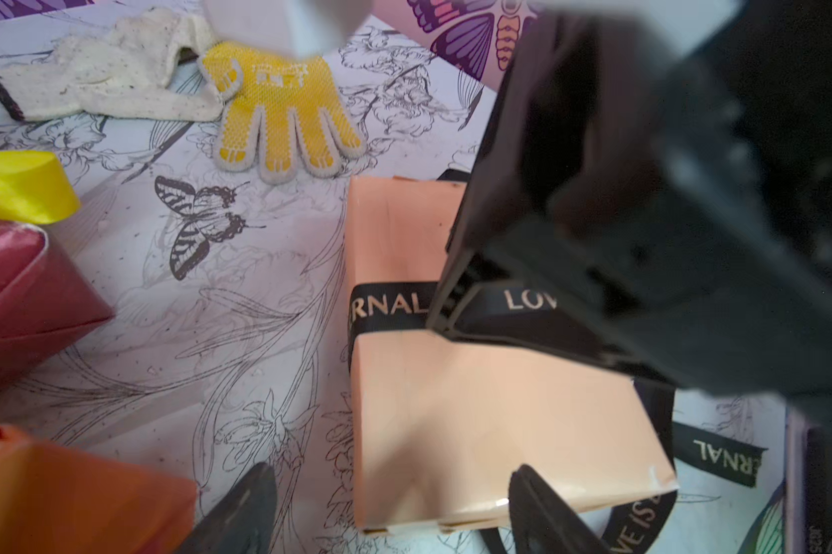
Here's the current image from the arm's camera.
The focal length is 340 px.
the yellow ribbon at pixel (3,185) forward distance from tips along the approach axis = 6.6 centimeters
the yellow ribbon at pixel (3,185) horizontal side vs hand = left
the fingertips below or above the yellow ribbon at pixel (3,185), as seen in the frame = below
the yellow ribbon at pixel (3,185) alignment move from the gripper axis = left: 14.6 centimeters and up: 6.5 centimeters
